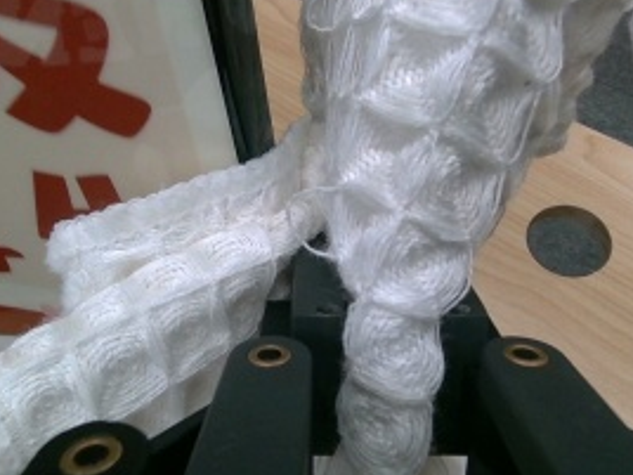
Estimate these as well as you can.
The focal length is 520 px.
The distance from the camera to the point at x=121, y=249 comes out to 10.1 cm.
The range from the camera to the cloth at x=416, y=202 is 7.4 cm.
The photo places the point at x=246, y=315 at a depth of 9.8 cm.
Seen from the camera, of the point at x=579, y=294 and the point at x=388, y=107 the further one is the point at x=579, y=294.
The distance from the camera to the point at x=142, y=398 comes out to 9.1 cm.
